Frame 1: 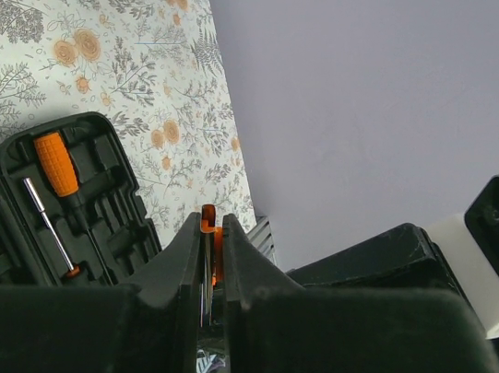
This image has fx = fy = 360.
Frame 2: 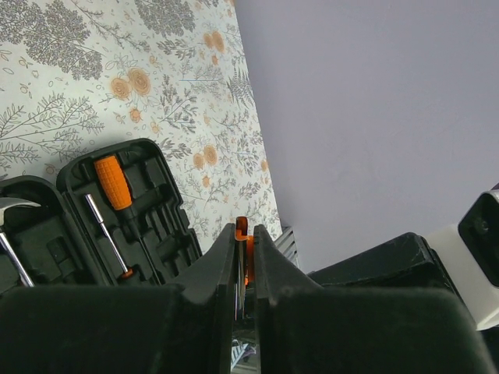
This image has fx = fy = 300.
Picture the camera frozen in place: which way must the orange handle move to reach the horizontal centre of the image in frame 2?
right
